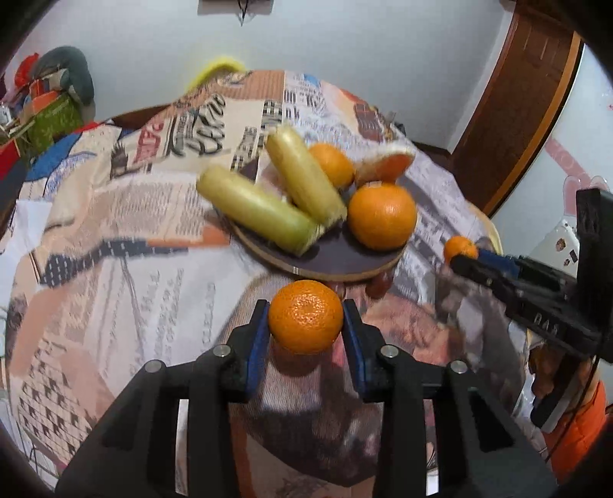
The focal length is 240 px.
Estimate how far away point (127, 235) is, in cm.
16.9
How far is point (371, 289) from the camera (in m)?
0.188
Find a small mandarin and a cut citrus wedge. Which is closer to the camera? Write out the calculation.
Small mandarin: at (305, 316), depth ~ 10.1 cm
Cut citrus wedge: at (387, 163), depth ~ 19.3 cm
Compare the depths: 10.1 < 19.3
Answer: small mandarin
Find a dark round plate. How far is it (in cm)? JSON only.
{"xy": [337, 264], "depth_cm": 20.4}
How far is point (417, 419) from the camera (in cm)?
4.5
